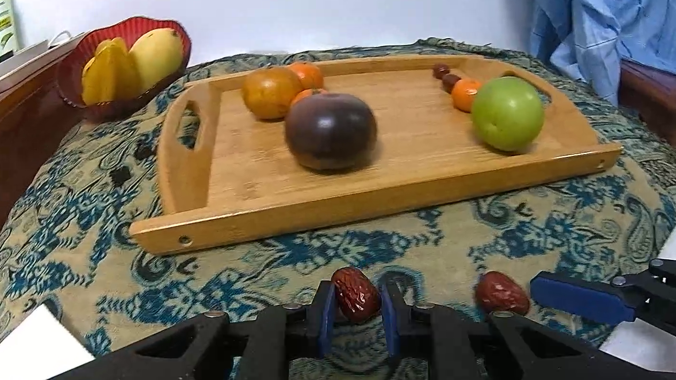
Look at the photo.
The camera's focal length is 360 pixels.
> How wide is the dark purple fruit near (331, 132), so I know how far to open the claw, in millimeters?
62mm
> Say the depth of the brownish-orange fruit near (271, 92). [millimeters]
288mm
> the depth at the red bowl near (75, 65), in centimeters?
38.6cm
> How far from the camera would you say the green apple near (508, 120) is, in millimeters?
241mm
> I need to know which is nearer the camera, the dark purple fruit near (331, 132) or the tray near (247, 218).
The tray
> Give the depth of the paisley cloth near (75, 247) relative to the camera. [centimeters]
20.1cm
